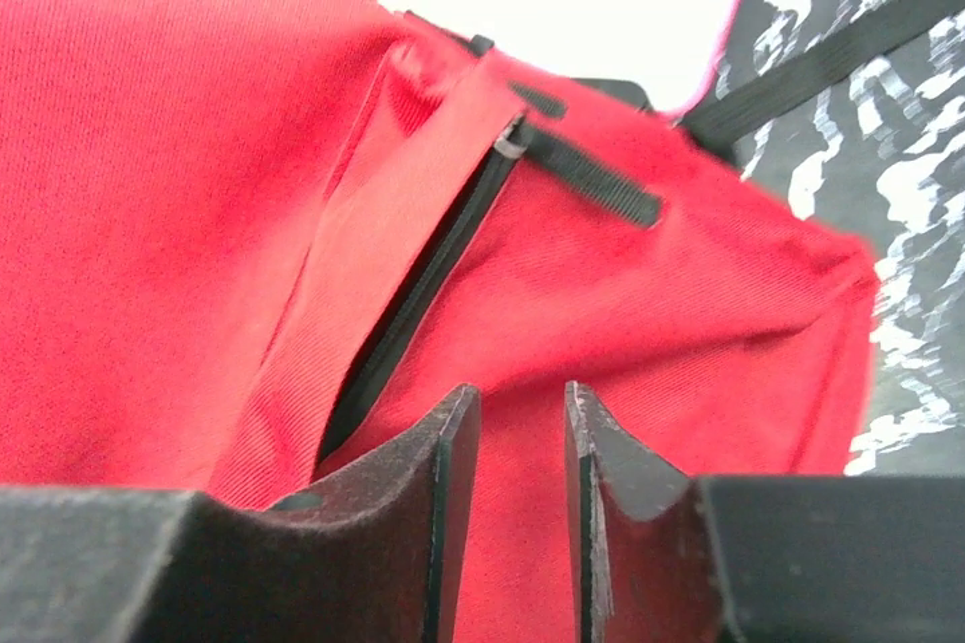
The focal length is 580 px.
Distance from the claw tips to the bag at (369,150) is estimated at 86 mm.
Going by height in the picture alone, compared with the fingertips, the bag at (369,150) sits higher.
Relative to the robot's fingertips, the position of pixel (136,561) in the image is lower.
